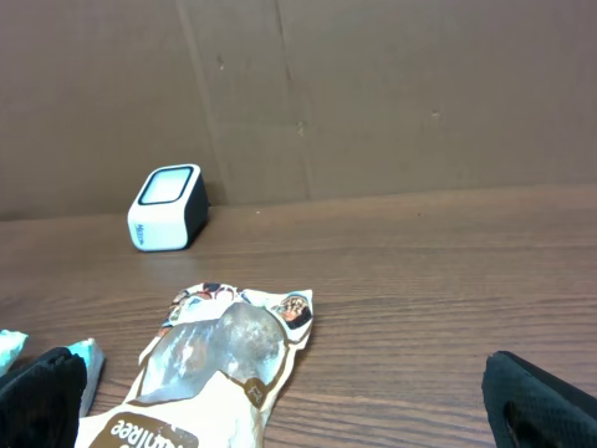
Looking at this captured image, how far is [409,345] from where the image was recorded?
0.34 metres

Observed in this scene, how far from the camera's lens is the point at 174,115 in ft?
2.11

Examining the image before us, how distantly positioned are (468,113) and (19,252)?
2.419 feet

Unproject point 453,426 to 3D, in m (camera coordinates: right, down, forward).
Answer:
(0.103, 0.134, 0.269)

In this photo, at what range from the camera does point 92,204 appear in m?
0.78

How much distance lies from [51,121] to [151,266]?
1.259 feet

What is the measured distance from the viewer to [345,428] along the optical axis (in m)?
0.28

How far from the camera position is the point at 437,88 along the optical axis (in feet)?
1.76

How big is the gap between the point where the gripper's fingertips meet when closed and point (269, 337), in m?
0.25

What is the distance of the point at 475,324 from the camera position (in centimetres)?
34.8

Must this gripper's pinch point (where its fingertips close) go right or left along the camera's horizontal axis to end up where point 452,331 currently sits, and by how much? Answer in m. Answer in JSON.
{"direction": "right", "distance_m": 0.133}

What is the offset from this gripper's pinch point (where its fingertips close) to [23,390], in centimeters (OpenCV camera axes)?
(-5.0, -0.3, -2.1)

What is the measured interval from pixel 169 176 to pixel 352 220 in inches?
11.20

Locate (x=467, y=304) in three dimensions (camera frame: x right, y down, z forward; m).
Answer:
(0.155, 0.074, 0.373)

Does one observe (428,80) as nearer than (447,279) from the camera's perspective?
No

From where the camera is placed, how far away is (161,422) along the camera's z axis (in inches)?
10.37

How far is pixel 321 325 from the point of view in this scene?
379mm

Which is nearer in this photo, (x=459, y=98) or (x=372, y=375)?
(x=372, y=375)

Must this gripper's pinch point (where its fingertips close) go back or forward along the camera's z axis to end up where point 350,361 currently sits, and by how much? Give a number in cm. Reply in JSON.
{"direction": "forward", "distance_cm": 24.0}

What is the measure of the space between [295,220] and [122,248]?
26.7cm

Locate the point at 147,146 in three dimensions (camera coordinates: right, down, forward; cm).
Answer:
(-25.9, -13.3, 68.5)

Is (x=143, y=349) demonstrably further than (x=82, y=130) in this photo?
No

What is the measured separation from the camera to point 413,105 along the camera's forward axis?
0.55 meters

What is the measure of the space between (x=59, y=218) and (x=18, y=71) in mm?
274

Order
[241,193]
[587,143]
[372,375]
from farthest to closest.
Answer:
[241,193] > [587,143] > [372,375]

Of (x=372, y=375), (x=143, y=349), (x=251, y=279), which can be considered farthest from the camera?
(x=251, y=279)

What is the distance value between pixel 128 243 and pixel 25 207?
37.7 cm
